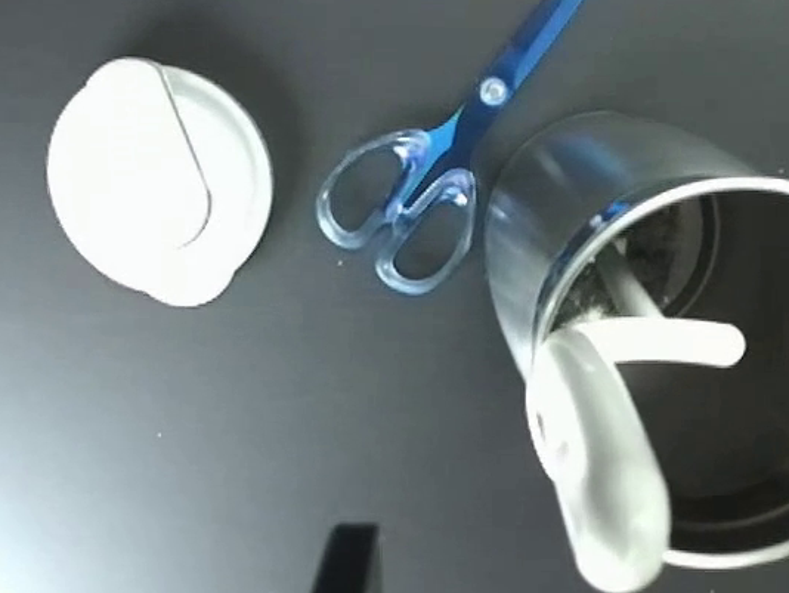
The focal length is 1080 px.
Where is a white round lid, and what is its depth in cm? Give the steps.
Position in the image: (155, 144)
Edge pixels: (54, 127), (262, 231)
Size in pixels = sqrt((262 - 54)**2 + (231 - 127)**2) = 233 px
Real size ~ 8.8 cm
Distance = focal length * real size / size in pixels = 1080 * 8.8 / 233 = 40.8 cm
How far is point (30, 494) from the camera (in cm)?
48.4
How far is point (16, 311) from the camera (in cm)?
45.7
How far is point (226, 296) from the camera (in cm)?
45.5
